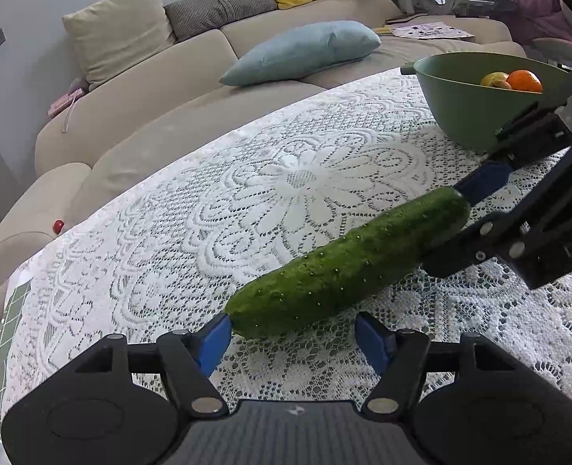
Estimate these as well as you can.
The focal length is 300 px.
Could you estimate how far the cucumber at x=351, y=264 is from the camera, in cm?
about 14.7 centimeters

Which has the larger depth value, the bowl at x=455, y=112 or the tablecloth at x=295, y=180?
the tablecloth

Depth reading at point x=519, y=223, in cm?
about 9.0 centimeters

